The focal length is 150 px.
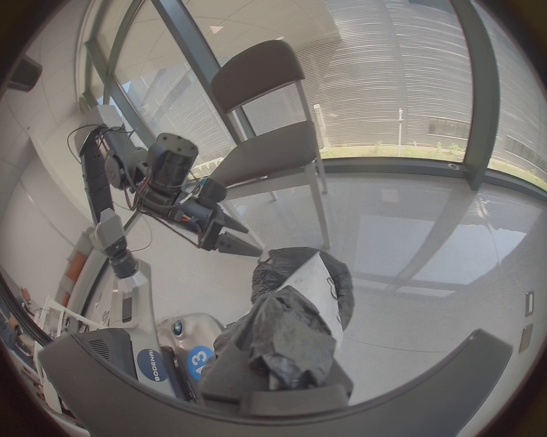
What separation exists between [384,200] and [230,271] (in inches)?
35.01

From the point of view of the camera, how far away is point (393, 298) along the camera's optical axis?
0.385m

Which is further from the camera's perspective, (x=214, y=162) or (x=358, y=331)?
(x=214, y=162)

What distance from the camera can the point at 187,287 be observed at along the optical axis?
76.9 cm

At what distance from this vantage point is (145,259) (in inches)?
47.68

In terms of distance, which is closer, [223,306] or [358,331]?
[358,331]

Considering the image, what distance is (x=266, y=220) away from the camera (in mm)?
885

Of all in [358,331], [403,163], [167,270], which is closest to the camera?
[358,331]

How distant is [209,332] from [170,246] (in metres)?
1.102

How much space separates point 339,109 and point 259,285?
0.941 metres

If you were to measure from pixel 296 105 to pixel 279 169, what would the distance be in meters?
0.681

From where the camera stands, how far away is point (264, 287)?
1.220 ft

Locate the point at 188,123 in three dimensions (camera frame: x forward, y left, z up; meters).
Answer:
(1.123, 0.798, 0.900)

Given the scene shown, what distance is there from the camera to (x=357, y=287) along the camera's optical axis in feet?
1.536

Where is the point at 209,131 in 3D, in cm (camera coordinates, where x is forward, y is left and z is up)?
(113.3, 57.0, 77.8)

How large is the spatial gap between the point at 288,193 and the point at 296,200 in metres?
0.096

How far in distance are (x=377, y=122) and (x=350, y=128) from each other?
0.164 metres

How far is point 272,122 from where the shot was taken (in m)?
0.889

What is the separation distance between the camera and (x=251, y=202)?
1073 millimetres

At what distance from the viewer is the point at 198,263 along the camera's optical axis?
86.8 centimetres

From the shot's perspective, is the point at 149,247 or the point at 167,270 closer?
the point at 167,270

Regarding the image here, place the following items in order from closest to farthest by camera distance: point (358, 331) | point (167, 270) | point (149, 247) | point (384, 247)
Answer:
point (358, 331) → point (384, 247) → point (167, 270) → point (149, 247)

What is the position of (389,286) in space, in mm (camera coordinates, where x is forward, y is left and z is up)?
(415, -422, -245)
